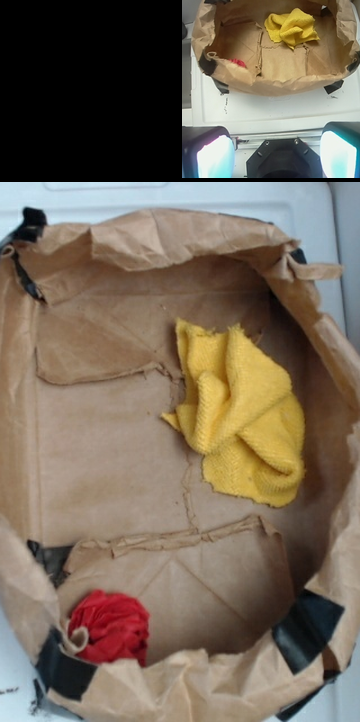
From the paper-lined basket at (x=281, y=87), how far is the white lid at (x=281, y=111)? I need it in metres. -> roughly 0.135 meters
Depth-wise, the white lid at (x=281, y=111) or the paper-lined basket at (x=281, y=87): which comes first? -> the paper-lined basket
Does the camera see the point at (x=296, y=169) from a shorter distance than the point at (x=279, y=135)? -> yes
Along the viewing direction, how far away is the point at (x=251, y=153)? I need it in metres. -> roughly 0.278 meters
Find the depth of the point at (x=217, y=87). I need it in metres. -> roughly 0.250 meters
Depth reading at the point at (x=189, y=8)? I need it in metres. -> roughly 0.268 meters
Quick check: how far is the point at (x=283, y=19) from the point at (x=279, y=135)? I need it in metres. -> roughly 0.248 meters
